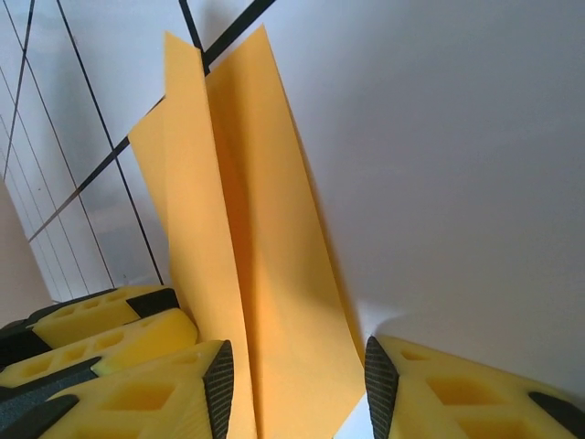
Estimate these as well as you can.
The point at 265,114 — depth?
96 millimetres.

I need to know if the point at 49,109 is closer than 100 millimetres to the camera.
Nope.

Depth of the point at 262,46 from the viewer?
89 millimetres.

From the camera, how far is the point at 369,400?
99 millimetres.

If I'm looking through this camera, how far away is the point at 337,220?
89 millimetres.

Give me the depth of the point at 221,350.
88 millimetres.

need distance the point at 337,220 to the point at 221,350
43 millimetres.

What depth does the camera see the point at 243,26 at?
92 millimetres.

